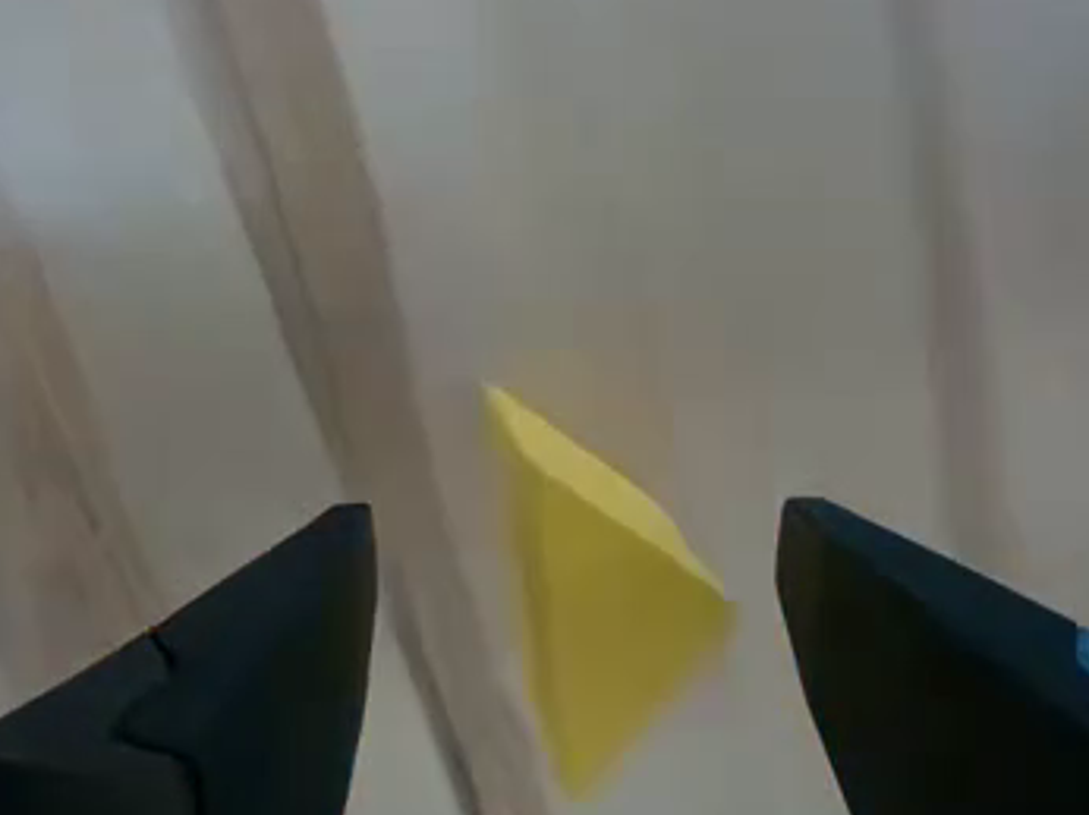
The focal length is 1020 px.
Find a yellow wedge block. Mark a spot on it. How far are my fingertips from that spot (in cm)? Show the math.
Where the fingertips would meet: pixel (576, 551), depth ≈ 11.0 cm
Yellow wedge block: pixel (605, 621), depth ≈ 13.7 cm
Ahead = object depth − fingertip depth = 13.7 − 11.0 = 2.7 cm
Right of the fingertips ≈ 0.6 cm
Down from the fingertips ≈ 1.4 cm
Total distance = √(ahead² + right² + down²) = √(2.7² + 0.6² + 1.4²) = 3.1 cm
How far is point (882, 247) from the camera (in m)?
0.14
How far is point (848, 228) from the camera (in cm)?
13.3
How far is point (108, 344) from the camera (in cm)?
12.3
